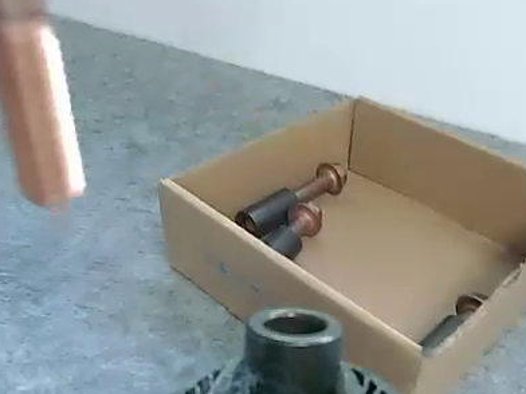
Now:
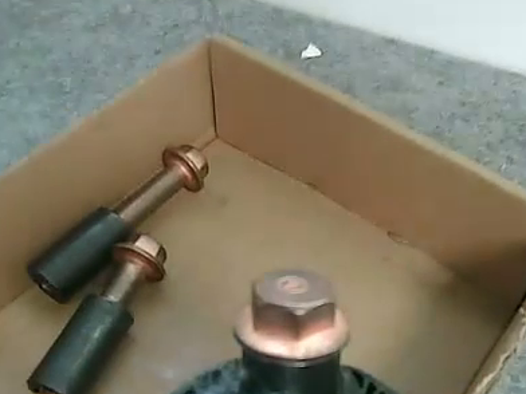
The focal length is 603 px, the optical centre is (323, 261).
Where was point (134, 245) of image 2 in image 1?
[307, 205]
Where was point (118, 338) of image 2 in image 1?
[292, 257]
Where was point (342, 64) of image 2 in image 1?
hidden
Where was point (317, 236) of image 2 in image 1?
[416, 224]
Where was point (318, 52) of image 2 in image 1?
hidden
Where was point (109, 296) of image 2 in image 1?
[291, 228]
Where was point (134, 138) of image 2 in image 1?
[306, 151]
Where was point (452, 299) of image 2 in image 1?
[510, 264]
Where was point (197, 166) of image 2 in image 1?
[341, 174]
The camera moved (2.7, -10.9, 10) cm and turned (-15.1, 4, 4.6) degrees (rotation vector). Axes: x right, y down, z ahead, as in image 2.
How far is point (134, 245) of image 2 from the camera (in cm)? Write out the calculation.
Same point in image 1: (307, 205)
Lens distortion: small
With the camera's turn undone = (307, 205) rotated by (15.1, -4, -4.6) degrees = (251, 39)
Parallax in y = 39 − 245 = -206 px
Pixels from centre = 39 − 261 = -222 px
Depth = (focal length × move down − pixels from centre × move ahead) / parallax = (603 × (-10.9) − (-222) × 10) / (-206) = (-6572.7 − (-2220)) / (-206) = -4352.7 / (-206) = 21.1 cm
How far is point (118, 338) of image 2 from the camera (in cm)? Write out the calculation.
Same point in image 1: (292, 257)
Lens distortion: small
With the camera's turn undone = (292, 257) rotated by (15.1, -4, -4.6) degrees = (241, 98)
Parallax in y = 98 − 338 = -240 px
Pixels from centre = 98 − 261 = -163 px
Depth = (focal length × move down − pixels from centre × move ahead) / parallax = (603 × (-10.9) − (-163) × 10) / (-240) = (-6572.7 − (-1630)) / (-240) = -4942.7 / (-240) = 20.6 cm
